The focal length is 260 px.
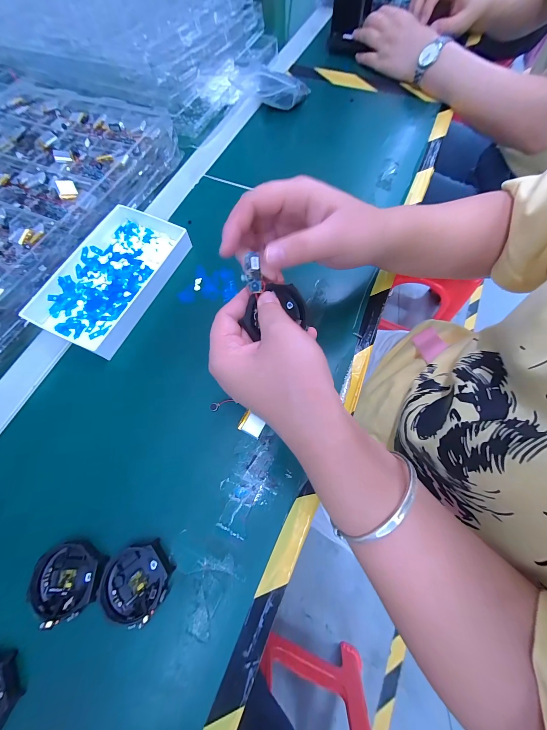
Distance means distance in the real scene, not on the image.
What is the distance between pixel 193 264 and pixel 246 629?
1.165 feet

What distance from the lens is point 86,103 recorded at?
1.241ft

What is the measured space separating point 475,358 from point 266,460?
231 millimetres

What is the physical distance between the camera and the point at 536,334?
0.187 m

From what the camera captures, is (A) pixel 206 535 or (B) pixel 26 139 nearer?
(A) pixel 206 535

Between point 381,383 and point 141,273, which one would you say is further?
point 381,383

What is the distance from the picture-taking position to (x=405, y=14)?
16.49 inches

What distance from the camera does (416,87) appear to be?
0.433m

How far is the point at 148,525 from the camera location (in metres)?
0.219

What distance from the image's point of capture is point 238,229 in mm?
181

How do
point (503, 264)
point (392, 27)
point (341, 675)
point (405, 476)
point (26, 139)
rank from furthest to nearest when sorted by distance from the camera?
point (341, 675) → point (392, 27) → point (26, 139) → point (503, 264) → point (405, 476)

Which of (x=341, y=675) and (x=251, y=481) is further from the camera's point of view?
(x=341, y=675)

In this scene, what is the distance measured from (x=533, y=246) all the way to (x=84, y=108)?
60.5 cm

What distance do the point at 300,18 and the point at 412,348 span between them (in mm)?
1116

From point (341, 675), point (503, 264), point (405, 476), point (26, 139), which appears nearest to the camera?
point (405, 476)

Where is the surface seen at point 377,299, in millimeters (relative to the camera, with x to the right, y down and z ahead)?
(118, -74, 293)

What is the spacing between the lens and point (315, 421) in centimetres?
13.6

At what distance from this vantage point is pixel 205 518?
22.1 centimetres

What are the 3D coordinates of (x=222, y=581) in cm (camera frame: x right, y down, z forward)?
(-4.1, 17.2, 20.6)

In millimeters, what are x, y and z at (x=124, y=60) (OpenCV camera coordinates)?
(-210, -429, 364)

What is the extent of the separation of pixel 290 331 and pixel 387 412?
0.231m

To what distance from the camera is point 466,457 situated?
17.5 centimetres

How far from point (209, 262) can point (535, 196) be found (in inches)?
12.94
